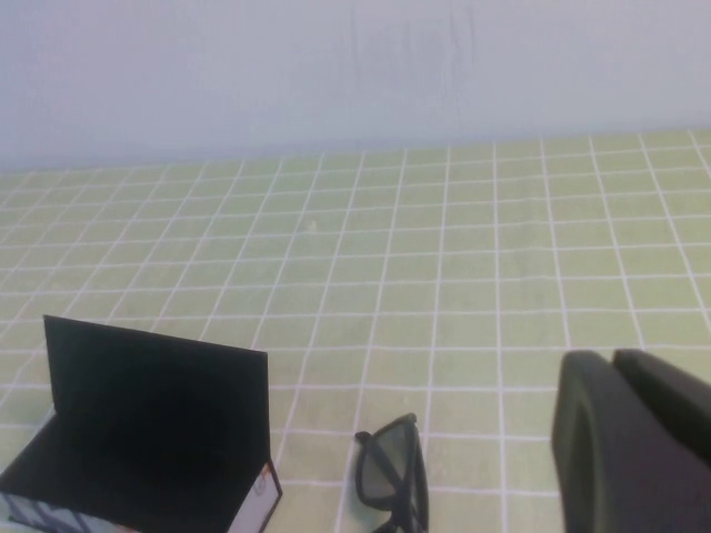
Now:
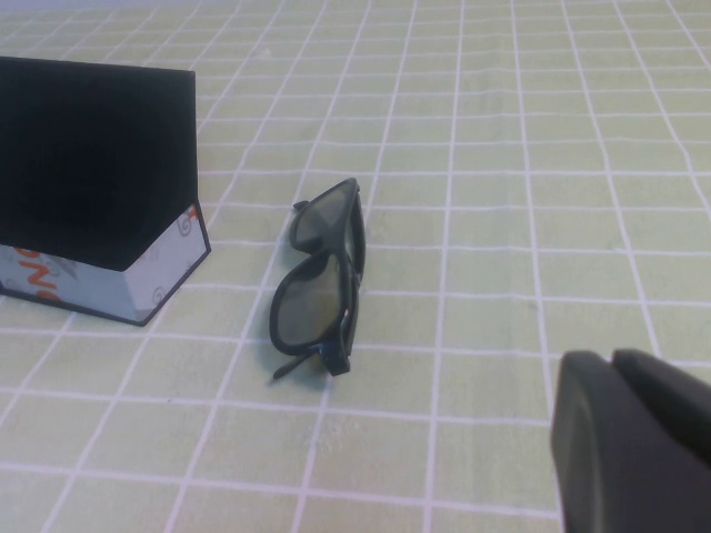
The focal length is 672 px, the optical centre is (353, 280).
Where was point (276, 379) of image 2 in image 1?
out of view
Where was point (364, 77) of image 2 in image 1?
[408, 258]
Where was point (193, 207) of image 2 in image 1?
[267, 465]
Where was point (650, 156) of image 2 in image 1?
[692, 367]
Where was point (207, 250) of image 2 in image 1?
[279, 494]
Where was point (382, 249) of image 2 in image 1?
[444, 492]
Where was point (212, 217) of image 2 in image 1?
[280, 448]
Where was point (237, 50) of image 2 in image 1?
[284, 222]
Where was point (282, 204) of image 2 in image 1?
[344, 431]
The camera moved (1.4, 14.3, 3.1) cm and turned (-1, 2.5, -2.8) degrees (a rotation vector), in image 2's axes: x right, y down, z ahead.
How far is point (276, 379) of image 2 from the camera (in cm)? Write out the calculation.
In image 1: out of view, so can't triangulate
Estimated depth ≈ 31.9 cm
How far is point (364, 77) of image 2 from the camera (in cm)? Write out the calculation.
In image 1: (408, 258)
Lens distortion: small
Without the rotation = (408, 258) rotated by (1, -2.5, 2.8) degrees = (380, 248)
Disparity in y = 248 - 77 = 171 px
Pixels from centre = 248 - 280 = -32 px
Depth = (focal length · move down - pixels from centre · move ahead) / disparity = (672 · 14.3 - (-32) · 3.1) / 171 = (9609.6 - (-99.2)) / 171 = 9708.8 / 171 = 56.8 cm
